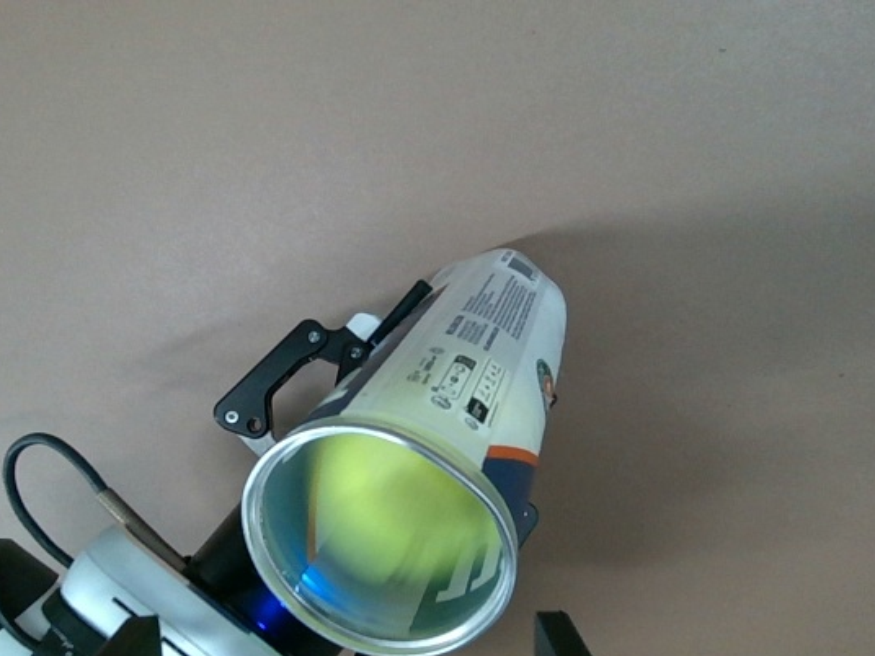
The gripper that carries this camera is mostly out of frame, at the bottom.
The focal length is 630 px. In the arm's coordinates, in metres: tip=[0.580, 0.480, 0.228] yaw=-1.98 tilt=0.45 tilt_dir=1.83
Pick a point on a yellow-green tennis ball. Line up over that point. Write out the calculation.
Yellow-green tennis ball: pixel (392, 521)
Spot straight below the gripper: (399, 539)
Gap right in the image ~ -0.003 m
Gap up in the image ~ 0.004 m
Image right, in the arm's axes = (cos(yaw), sin(yaw)) = (cos(-1.98), sin(-1.98)) = (-0.398, -0.917)
Image up, in the arm's axes = (-sin(yaw), cos(yaw)) = (0.917, -0.398)
Move = gap right * image right + gap up * image up = -0.003 * (-0.398, -0.917) + 0.004 * (0.917, -0.398) = (0.005, 0.001) m
Target = tip + move = (0.580, 0.480) + (0.005, 0.001) = (0.585, 0.481) m
Length of the move = sqrt(0.005**2 + 0.001**2) = 0.005 m
Lined up before the move (within 0.02 m)? 0.005 < 0.02, so yes
